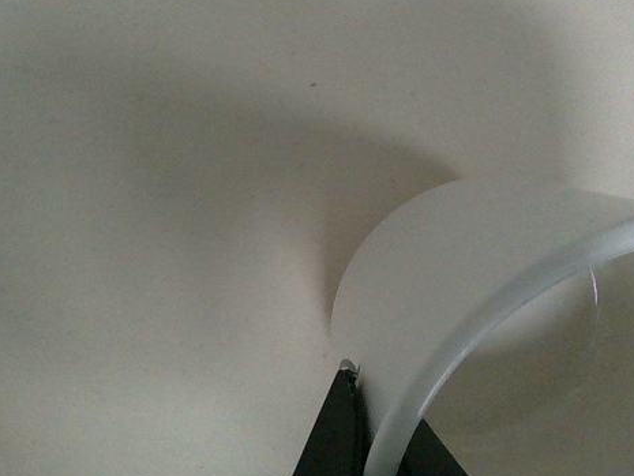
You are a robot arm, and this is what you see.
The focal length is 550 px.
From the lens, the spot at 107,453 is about 16 centimeters away.
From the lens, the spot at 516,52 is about 17 centimeters away.
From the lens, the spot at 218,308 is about 16 centimeters away.
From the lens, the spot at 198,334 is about 16 centimeters away.
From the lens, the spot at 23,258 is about 15 centimeters away.
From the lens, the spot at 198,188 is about 16 centimeters away.
